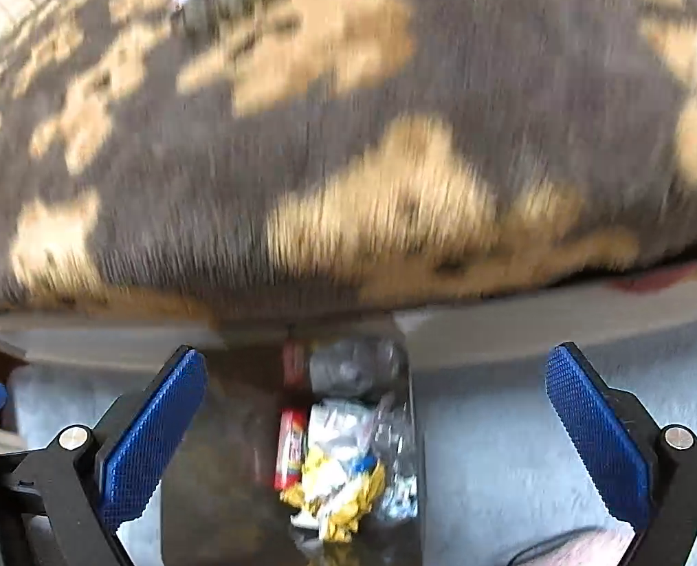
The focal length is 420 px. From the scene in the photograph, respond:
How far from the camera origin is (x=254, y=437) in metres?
0.41

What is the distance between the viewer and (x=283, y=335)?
314 millimetres

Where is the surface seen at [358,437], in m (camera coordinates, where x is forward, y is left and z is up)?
(0.424, -0.009, -0.162)

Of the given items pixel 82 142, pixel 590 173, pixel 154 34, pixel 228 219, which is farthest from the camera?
pixel 154 34

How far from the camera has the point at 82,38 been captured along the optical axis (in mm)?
275

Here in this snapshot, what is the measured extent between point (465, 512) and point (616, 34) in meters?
0.47

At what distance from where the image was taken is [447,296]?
0.19 meters

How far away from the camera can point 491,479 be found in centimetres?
42.6

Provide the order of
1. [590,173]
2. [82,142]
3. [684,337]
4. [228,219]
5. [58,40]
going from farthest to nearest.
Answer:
[684,337] > [58,40] > [82,142] > [228,219] > [590,173]

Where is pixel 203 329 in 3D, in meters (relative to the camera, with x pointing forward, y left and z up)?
(0.334, 0.119, -0.040)

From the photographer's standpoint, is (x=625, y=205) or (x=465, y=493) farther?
(x=465, y=493)

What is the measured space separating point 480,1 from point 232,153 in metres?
0.13

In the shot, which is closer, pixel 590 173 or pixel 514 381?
pixel 590 173

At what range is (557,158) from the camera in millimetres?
115

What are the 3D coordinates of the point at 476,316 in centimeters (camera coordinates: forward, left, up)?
(41.9, -13.0, -3.6)

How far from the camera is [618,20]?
0.411 feet

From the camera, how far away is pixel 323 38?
164 millimetres

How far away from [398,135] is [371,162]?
0.044 feet

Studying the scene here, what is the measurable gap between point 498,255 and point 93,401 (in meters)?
0.70

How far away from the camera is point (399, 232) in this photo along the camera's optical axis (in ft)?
0.44

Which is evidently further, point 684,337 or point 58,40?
point 684,337

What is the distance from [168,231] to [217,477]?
0.29m

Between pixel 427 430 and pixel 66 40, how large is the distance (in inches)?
22.38
